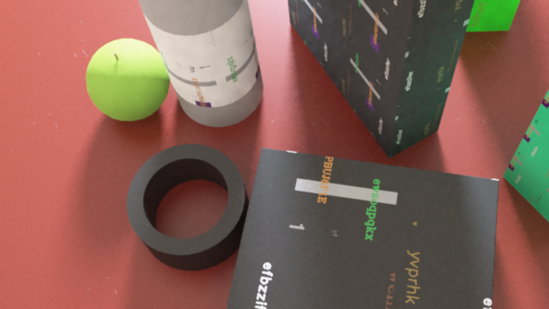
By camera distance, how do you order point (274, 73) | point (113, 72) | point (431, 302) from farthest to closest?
point (274, 73), point (113, 72), point (431, 302)

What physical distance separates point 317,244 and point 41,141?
31.5 centimetres

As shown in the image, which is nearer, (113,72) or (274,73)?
(113,72)

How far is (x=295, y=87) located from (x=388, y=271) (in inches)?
9.13

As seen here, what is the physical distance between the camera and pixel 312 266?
0.56 m

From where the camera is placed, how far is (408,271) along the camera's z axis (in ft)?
1.81

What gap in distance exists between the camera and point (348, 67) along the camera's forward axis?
63.4 centimetres

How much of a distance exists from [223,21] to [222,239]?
0.18m

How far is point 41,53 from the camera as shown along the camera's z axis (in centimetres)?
74.9

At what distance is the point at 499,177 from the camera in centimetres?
64.4

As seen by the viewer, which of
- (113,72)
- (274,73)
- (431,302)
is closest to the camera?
(431,302)

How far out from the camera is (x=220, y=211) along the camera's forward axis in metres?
0.65

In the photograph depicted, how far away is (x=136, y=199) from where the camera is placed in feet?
2.01

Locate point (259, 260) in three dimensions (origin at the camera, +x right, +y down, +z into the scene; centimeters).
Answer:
(-1.2, 8.6, 56.6)

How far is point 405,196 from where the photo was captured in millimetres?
580

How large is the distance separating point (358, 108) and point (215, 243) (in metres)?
0.20

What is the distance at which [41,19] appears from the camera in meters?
0.77

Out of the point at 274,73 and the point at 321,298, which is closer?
the point at 321,298

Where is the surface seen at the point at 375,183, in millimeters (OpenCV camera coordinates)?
(85, 25, 587)

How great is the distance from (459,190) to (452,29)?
14.3 centimetres

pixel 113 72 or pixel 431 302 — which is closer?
pixel 431 302

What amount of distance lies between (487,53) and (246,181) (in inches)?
10.94

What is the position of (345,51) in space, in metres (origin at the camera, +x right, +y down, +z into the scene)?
(0.064, -0.092, 0.618)
